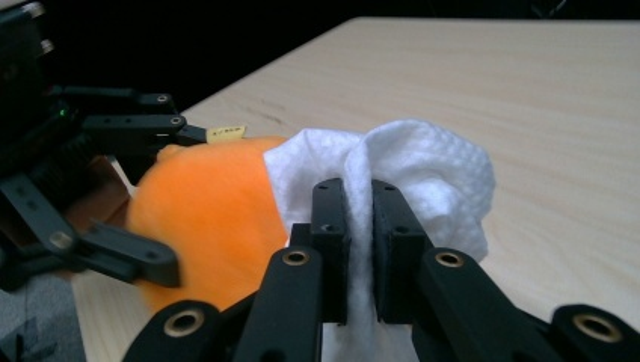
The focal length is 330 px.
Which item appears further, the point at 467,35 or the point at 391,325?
the point at 467,35

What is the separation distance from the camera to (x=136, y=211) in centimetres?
12.4

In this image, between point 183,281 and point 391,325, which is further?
point 183,281

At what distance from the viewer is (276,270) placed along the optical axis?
0.210 feet

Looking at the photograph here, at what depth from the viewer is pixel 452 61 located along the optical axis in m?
0.413

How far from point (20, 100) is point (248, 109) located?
32.1cm

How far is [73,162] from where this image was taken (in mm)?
164

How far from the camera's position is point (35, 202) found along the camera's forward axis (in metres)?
0.131

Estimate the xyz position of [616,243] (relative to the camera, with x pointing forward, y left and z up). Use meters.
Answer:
(0.186, -0.169, -0.036)

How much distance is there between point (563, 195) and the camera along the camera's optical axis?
0.720 ft

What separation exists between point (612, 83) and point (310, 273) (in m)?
0.371

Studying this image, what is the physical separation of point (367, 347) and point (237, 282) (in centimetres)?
4.9

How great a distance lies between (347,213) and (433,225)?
28 mm

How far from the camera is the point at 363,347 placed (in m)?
0.079

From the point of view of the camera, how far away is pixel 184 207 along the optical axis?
0.115 metres

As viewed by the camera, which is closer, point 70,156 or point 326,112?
point 70,156

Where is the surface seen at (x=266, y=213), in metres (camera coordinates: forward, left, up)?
(0.111, 0.018, -0.011)
